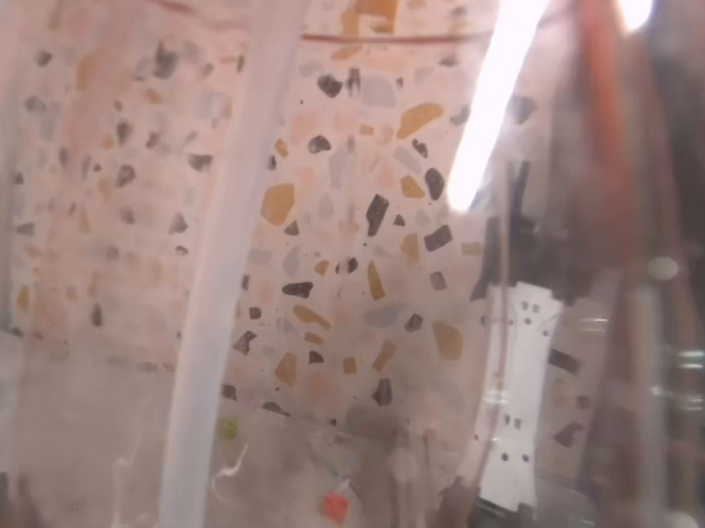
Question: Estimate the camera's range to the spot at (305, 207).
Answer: 630 mm from the camera.

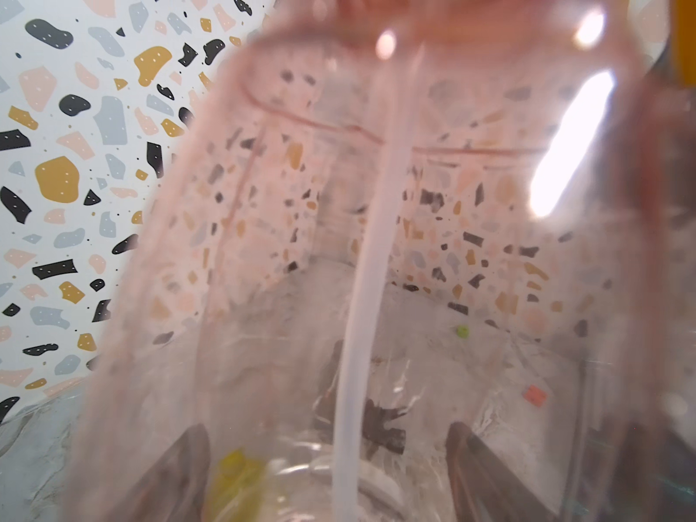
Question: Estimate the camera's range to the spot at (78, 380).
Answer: 493 mm from the camera.

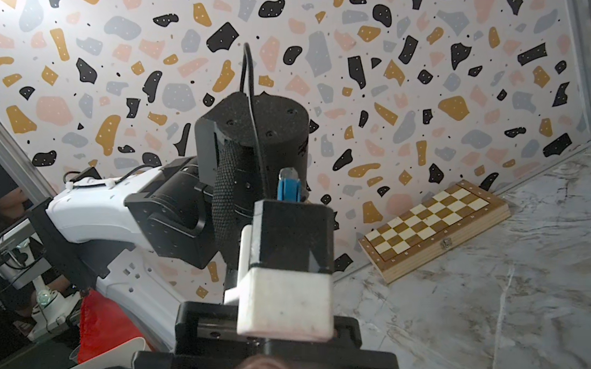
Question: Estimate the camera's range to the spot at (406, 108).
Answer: 739 mm from the camera.

